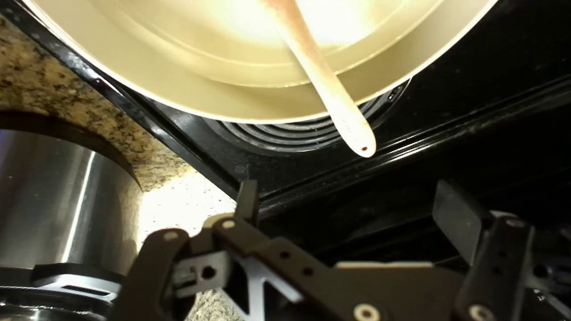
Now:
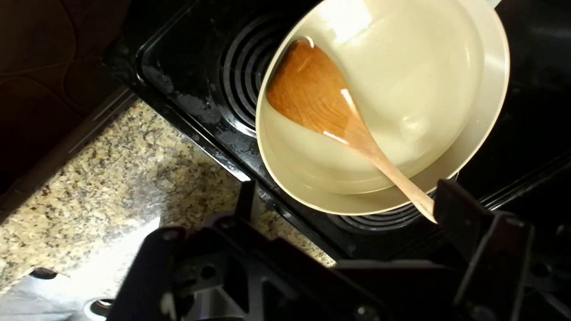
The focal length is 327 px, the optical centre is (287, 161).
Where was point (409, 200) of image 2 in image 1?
[327, 112]
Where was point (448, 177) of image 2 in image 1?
[397, 81]
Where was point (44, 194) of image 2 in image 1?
out of view
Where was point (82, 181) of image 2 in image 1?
out of view
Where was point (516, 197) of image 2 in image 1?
[466, 134]
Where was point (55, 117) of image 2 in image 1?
out of view
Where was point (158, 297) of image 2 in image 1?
on the gripper
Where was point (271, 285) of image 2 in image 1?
on the gripper
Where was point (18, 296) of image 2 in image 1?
out of view
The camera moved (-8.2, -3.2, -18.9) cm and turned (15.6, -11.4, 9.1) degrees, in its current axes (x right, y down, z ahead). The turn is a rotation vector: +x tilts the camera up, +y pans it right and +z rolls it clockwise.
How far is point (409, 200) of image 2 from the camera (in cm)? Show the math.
Same point in image 1: (327, 112)
Lens distortion: small
Corrected for the turn = (327, 112) rotated by (-15.6, 11.4, -9.1) degrees = (394, 190)
Parallax in x = 394 − 409 = -15 px
Pixels from centre = 394 − 287 = 107 px
Depth = (focal length × move right − pixels from centre × move ahead) / parallax = (327 × (-8.2) − 107 × (-18.9)) / (-15) = (-2681.4 − (-2022.3)) / (-15) = -659.1 / (-15) = 43.9 cm
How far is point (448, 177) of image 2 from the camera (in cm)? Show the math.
Same point in image 1: (397, 81)
Lens distortion: small
Corrected for the turn = (397, 81) rotated by (-15.6, 11.4, -9.1) degrees = (462, 146)
Parallax in y = 146 − 177 = -31 px
Pixels from centre = 146 − 161 = -15 px
Depth = (focal length × move down − pixels from centre × move ahead) / parallax = (327 × (-3.2) − (-15) × (-18.9)) / (-31) = (-1046.4 − 283.5) / (-31) = -1329.9 / (-31) = 42.9 cm
